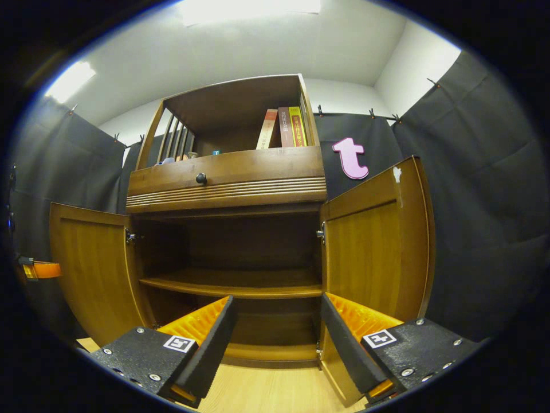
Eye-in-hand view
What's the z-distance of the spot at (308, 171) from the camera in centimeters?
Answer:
40.0cm
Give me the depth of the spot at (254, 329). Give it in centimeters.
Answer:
65.6cm
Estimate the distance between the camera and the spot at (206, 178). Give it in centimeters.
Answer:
41.3cm
